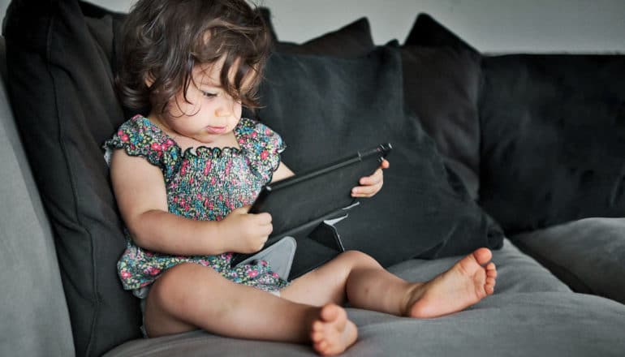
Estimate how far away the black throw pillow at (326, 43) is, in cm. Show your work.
Endpoints: (276, 49), (369, 23)
Actual size ≈ 28.1 cm
Size in the image = √((369 − 276)² + (49 − 23)²) = 97 px
Focal length ≈ 650 px
Distance = focal length × actual size / size in the image = 650 × 28.1 / 97 = 188.3 cm
